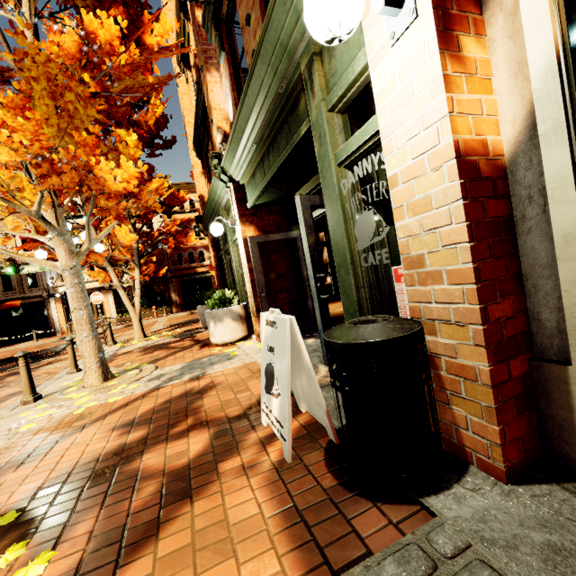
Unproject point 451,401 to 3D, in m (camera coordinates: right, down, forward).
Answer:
(1.01, 0.70, 1.78)

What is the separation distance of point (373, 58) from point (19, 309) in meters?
32.1

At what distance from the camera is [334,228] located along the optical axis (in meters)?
2.91

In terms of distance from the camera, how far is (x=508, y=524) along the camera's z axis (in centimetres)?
133

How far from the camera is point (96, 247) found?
7543 millimetres

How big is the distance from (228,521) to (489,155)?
2528mm

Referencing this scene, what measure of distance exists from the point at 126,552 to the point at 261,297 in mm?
4565

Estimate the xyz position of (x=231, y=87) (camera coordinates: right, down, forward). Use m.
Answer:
(-1.04, -3.70, 5.32)

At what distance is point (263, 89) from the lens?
11.8ft

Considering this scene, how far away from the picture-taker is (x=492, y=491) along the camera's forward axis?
1.51 m

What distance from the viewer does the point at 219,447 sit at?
245 centimetres

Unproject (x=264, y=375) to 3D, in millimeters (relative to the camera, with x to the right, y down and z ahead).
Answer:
(-217, 797, 2617)

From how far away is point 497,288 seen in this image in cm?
155

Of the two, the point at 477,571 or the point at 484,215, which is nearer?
the point at 477,571

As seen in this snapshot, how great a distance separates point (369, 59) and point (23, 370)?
6.37 metres

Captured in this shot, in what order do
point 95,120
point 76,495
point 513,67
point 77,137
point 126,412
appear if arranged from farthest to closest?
point 95,120, point 77,137, point 126,412, point 76,495, point 513,67

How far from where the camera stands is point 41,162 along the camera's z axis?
12.9 feet

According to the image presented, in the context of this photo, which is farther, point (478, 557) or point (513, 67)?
point (513, 67)

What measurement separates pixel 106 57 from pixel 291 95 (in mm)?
3557

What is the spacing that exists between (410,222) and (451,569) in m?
1.69

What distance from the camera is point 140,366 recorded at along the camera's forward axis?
6.02 meters

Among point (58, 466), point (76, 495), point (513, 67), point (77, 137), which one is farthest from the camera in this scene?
point (77, 137)

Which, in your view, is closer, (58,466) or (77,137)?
(58,466)
